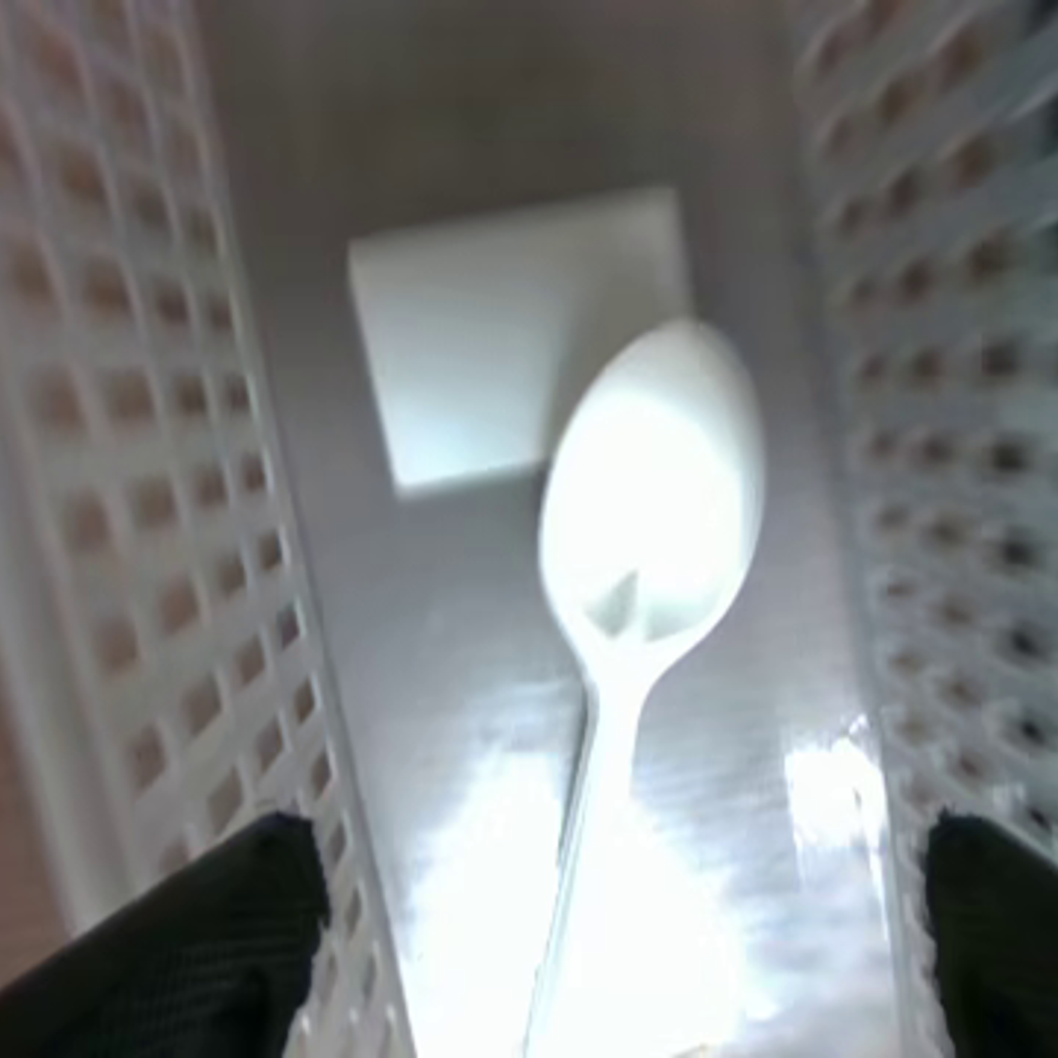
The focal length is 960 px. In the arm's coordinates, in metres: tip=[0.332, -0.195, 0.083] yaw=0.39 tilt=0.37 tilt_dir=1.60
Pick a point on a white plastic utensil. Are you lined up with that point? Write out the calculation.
White plastic utensil: pixel (653, 483)
Where the gripper would land: (540, 650)
Offset right in the picture: about 0.020 m
Offset up in the picture: about 0.033 m
Picture right, in the arm's axes = (cos(yaw), sin(yaw)) = (cos(0.39), sin(0.39)) = (0.925, 0.380)
Picture up, in the arm's axes = (-sin(yaw), cos(yaw)) = (-0.380, 0.925)
Move = offset right * picture right + offset up * picture up = 0.020 * (0.925, 0.380) + 0.033 * (-0.380, 0.925) = (0.006, 0.038) m
Goal = tip + move = (0.332, -0.195) + (0.006, 0.038) = (0.338, -0.157) m
Length of the move = sqrt(0.006^2 + 0.038^2) = 0.038 m
Lined up (within 0.02 m)? 0.038 >= 0.02, so no
